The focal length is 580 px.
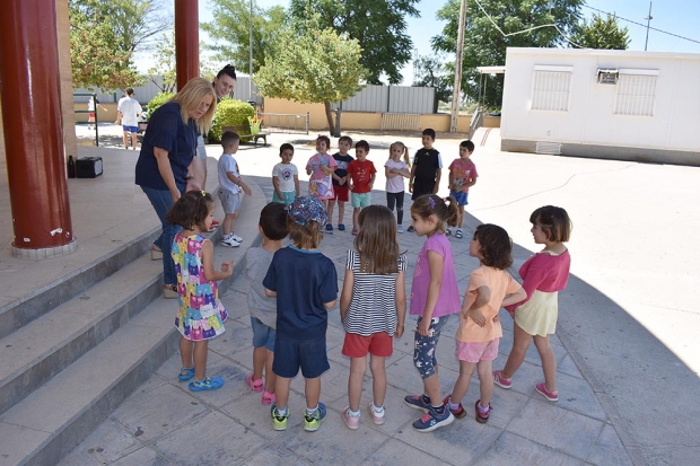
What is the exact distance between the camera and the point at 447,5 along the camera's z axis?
3375cm

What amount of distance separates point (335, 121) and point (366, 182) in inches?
768

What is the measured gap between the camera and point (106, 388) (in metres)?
3.17

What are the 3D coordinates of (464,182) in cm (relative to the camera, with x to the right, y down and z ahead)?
(146, -65, 739)

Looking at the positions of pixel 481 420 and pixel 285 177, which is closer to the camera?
pixel 481 420

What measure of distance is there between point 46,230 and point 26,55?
123 cm

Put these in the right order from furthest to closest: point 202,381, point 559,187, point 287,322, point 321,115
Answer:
point 321,115
point 559,187
point 202,381
point 287,322

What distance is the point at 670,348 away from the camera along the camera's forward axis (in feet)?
15.1

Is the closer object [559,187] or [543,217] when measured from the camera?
[543,217]

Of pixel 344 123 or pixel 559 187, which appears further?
pixel 344 123

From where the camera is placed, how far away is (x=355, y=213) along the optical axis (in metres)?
7.53

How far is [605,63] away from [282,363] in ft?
62.3

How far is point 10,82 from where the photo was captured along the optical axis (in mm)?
4023

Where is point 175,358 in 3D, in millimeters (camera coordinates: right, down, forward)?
(-1186, 852, 3947)

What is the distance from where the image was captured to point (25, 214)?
4.21 m

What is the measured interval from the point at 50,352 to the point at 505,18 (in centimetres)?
3248

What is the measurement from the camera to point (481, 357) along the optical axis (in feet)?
10.8

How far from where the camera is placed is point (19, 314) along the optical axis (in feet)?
11.3

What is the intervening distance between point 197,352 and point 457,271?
11.4ft

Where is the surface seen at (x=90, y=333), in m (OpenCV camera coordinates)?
(-1.59, 0.62, 3.56)

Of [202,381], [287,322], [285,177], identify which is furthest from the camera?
[285,177]

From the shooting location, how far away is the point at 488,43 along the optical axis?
1270 inches

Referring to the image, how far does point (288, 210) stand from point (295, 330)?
611 millimetres
